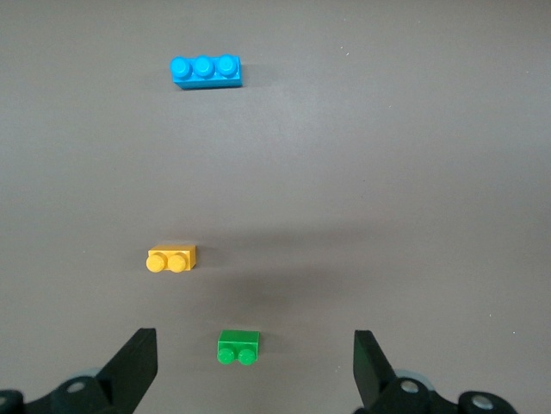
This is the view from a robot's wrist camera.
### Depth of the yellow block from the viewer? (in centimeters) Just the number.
48.1

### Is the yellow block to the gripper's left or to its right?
left

